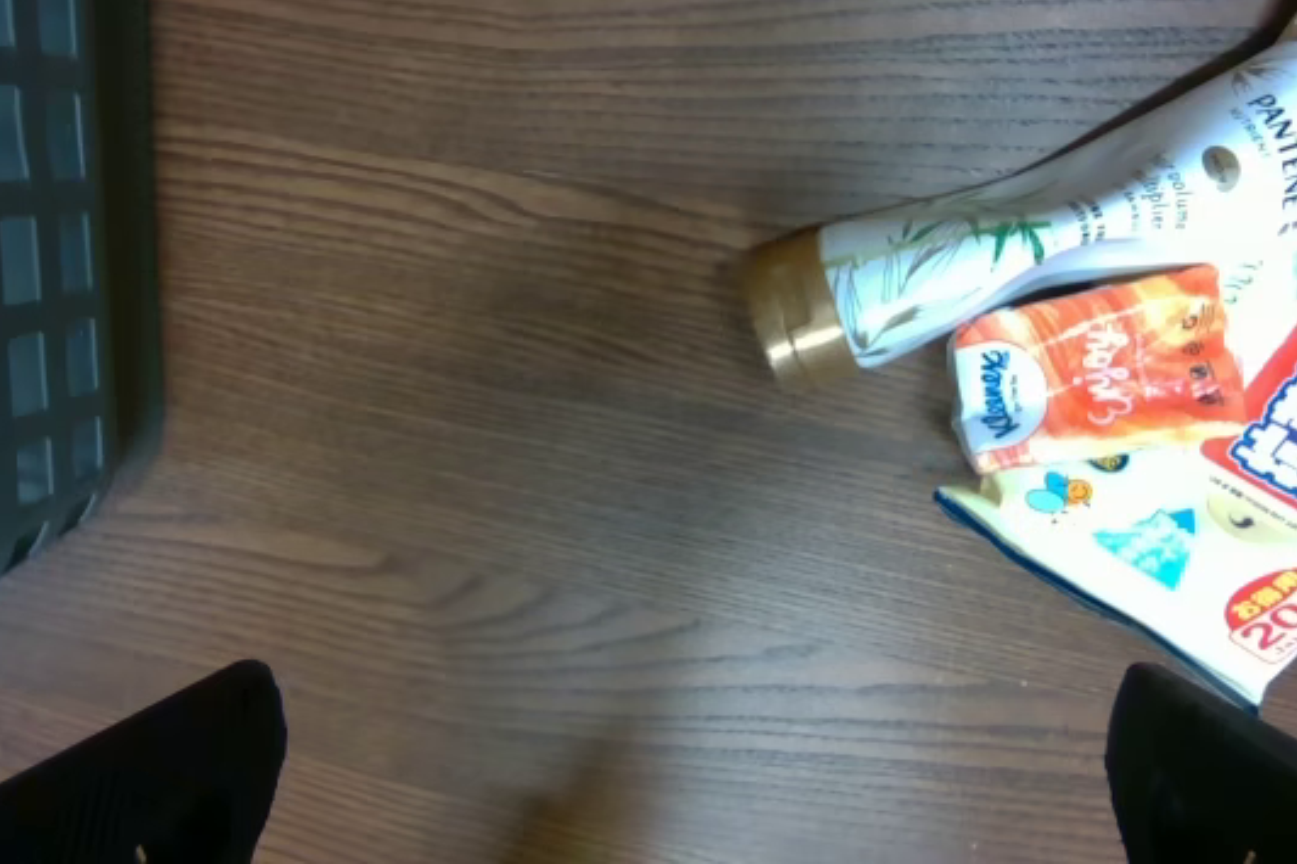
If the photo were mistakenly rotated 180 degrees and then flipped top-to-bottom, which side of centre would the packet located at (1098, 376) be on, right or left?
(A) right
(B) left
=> (B)
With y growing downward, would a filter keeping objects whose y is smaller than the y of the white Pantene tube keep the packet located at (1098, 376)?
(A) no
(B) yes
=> (A)
